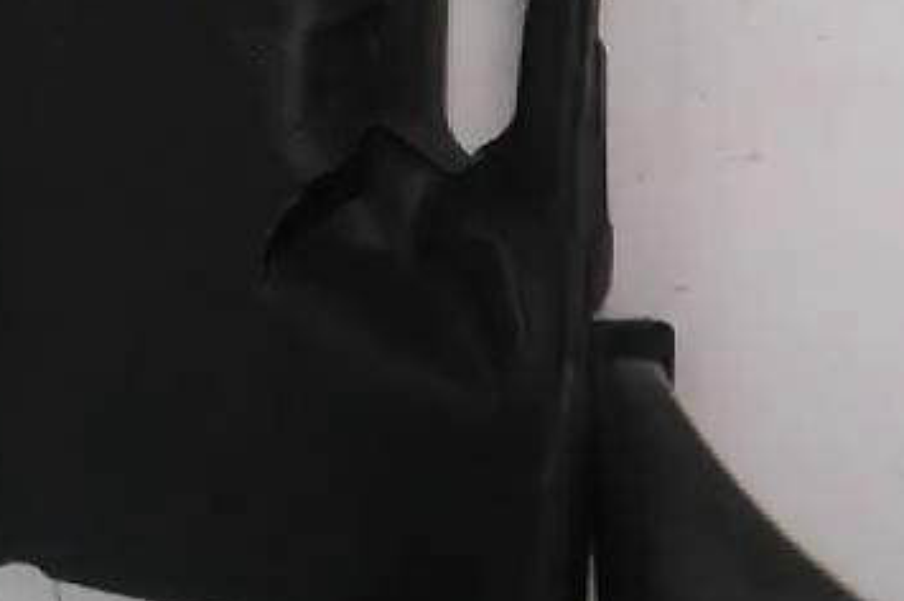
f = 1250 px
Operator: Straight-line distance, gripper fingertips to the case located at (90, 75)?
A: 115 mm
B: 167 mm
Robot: B
